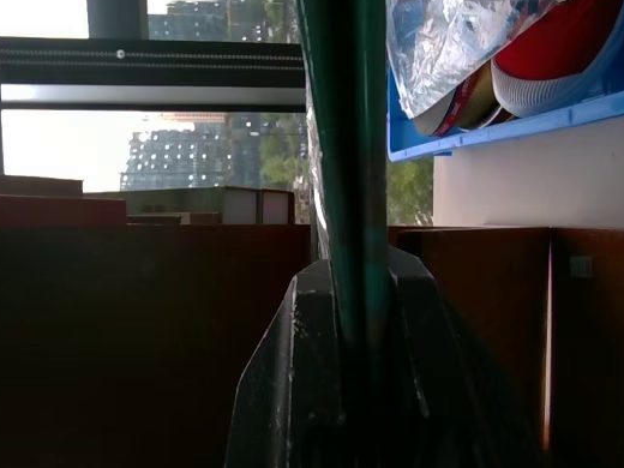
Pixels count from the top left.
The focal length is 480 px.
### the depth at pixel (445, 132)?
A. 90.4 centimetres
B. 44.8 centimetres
B.

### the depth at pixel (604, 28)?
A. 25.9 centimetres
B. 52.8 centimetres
A.

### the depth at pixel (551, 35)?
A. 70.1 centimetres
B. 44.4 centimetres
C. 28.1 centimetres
C.

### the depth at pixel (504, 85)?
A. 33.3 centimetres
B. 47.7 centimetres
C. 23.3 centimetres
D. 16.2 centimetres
A.

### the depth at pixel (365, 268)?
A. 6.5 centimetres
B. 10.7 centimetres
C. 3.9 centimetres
A.

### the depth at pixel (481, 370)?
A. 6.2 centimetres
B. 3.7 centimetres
A.

